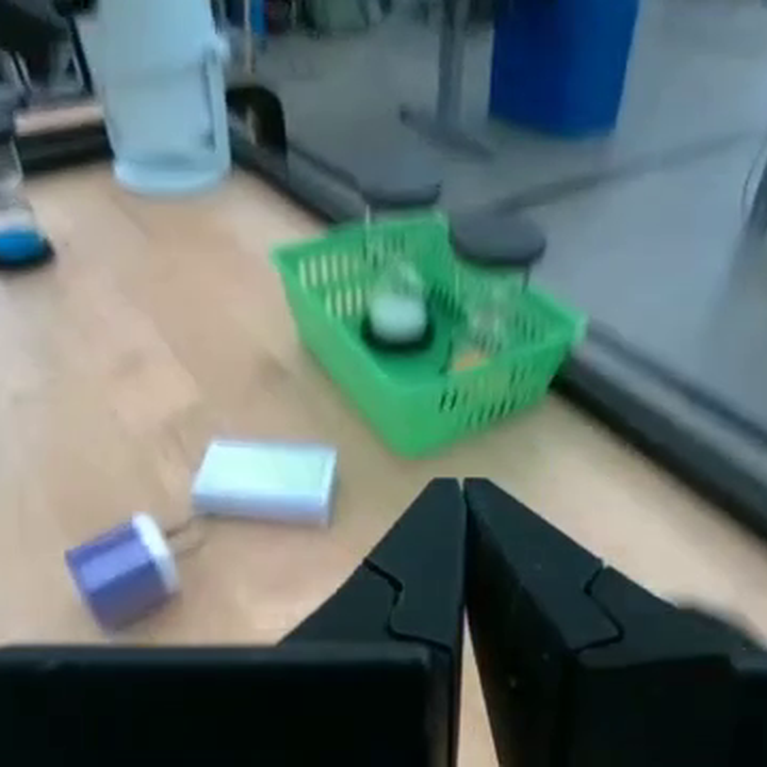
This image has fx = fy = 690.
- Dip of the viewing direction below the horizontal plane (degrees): 39
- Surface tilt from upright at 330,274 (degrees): 12
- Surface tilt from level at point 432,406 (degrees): 80
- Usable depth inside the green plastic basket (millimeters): 56
